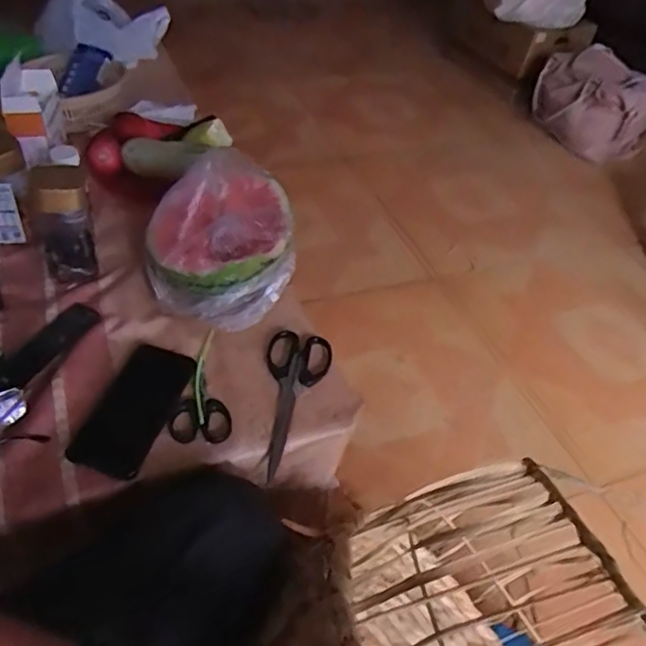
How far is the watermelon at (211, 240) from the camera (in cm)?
69.5
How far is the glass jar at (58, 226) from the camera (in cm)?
74.1
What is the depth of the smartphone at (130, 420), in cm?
62.9
